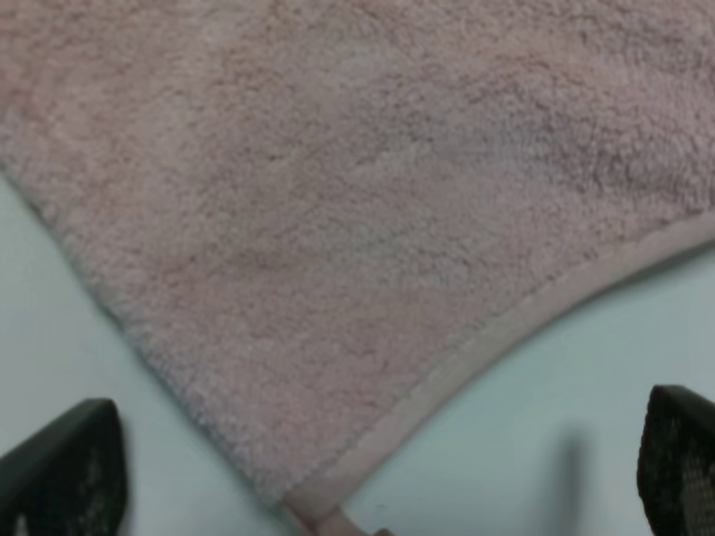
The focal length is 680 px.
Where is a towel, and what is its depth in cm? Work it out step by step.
Location: (369, 201)
Edge pixels: (72, 258), (661, 258)
Apparent size = 661 - 72 = 589 px
True size ≈ 10.4 cm
Depth = focal length × true size / apparent size = 680 × 10.4 / 589 = 12.0 cm
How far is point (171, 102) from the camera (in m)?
0.113
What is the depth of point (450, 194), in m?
0.123
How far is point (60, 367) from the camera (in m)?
0.123
